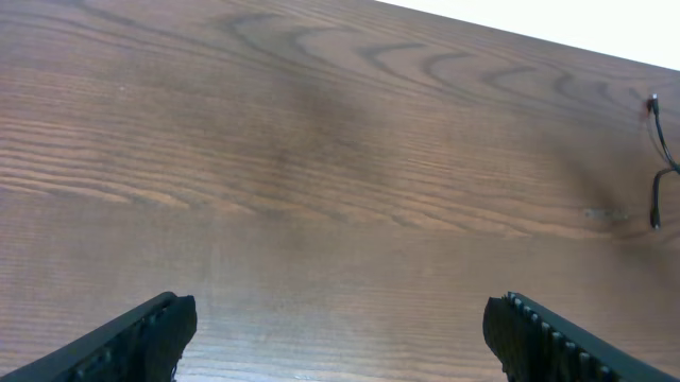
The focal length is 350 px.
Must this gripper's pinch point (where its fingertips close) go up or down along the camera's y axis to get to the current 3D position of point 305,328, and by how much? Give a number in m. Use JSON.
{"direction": "down", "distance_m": 0.118}

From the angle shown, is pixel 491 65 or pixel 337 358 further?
pixel 491 65

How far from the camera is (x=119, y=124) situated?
392 millimetres

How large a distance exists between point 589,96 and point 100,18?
74.1 centimetres

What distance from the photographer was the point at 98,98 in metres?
0.394

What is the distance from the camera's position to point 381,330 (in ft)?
1.308

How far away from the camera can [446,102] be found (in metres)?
0.509

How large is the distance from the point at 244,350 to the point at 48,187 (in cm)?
26.8

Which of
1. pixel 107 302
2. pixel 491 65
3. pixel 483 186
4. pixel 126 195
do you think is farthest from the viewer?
pixel 491 65

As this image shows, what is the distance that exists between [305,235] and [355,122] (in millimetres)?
166

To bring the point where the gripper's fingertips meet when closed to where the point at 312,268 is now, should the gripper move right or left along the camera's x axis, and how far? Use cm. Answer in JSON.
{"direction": "left", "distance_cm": 3.3}

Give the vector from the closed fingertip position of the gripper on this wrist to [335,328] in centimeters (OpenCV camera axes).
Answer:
(-0.7, 12.0, 29.2)

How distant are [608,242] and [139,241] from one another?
0.629 metres

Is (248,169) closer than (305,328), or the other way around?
(305,328)

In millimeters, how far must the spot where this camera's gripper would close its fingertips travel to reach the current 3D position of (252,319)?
309

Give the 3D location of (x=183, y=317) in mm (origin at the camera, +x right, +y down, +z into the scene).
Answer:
(-45, 36, 97)

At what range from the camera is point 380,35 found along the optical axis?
51.4cm

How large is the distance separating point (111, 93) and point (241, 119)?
15.0 centimetres

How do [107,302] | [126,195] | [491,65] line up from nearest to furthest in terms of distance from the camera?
[107,302] < [126,195] < [491,65]

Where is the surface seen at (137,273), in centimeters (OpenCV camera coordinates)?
(-21.3, 8.5, 35.6)

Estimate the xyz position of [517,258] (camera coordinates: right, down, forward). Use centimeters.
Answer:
(23.8, 9.1, 46.7)

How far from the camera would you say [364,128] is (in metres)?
0.465

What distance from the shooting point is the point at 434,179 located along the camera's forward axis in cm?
46.9

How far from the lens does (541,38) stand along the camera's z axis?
1.953ft

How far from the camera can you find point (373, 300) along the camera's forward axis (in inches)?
15.96

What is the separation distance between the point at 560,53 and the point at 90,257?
0.751 metres

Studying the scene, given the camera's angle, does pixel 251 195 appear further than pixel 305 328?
Yes
